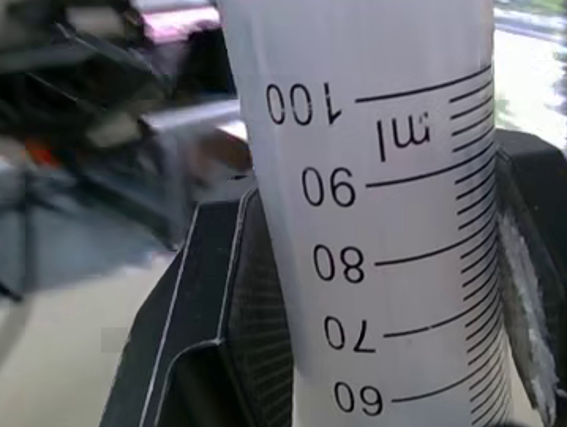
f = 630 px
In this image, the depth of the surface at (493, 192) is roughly 3 inches.
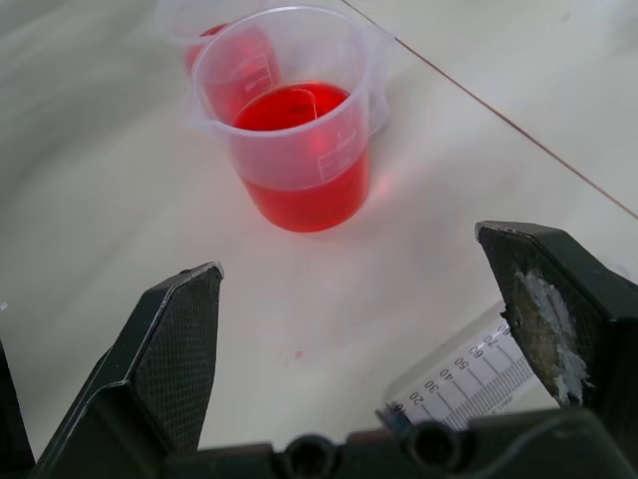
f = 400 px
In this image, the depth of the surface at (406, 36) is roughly 13 inches.
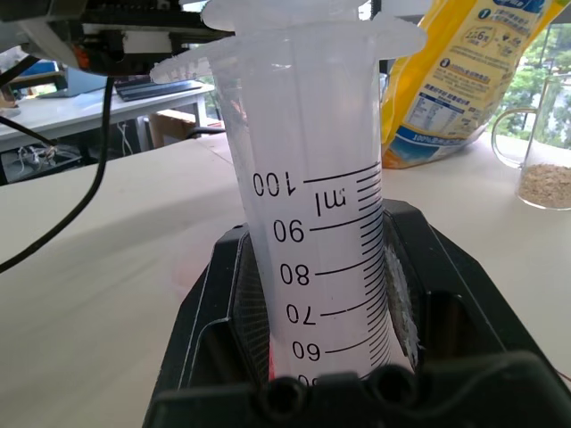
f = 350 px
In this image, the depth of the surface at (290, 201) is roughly 3 inches.
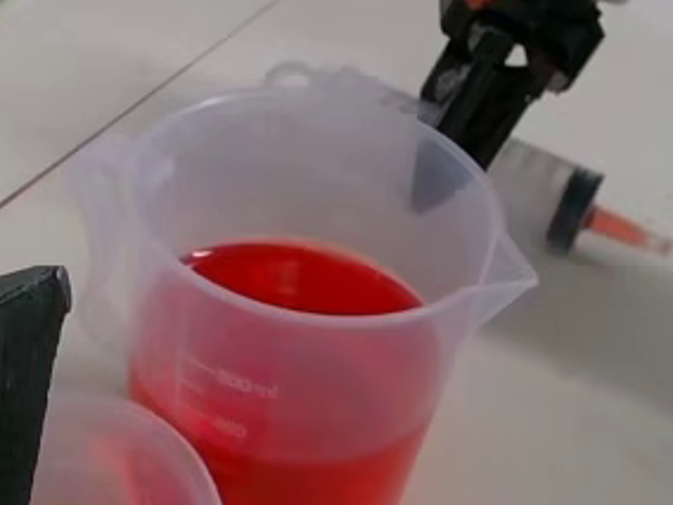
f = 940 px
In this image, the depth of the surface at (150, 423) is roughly 7 inches.
